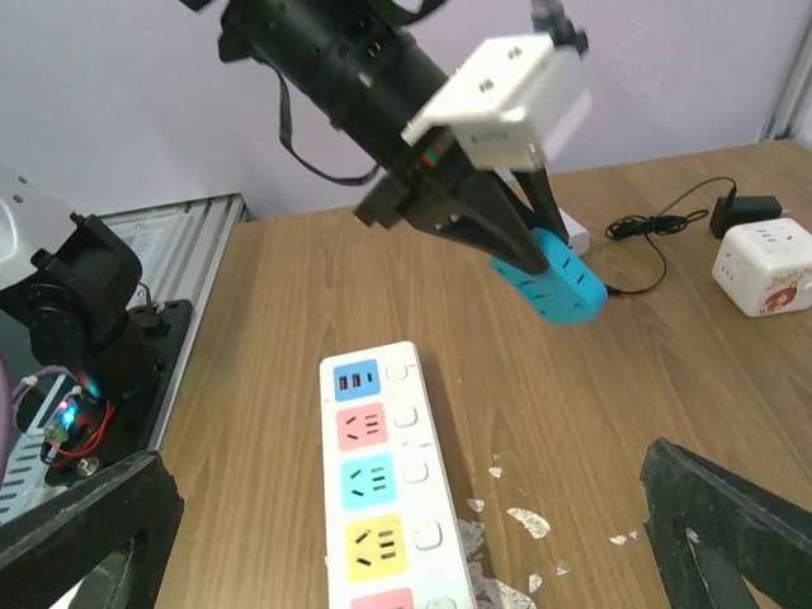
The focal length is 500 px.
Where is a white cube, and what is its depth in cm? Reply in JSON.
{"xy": [763, 267], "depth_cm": 37.8}
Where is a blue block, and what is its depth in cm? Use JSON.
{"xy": [567, 294], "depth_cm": 28.5}
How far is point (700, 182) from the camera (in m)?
0.561
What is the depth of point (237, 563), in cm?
31.8
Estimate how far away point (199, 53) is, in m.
0.546
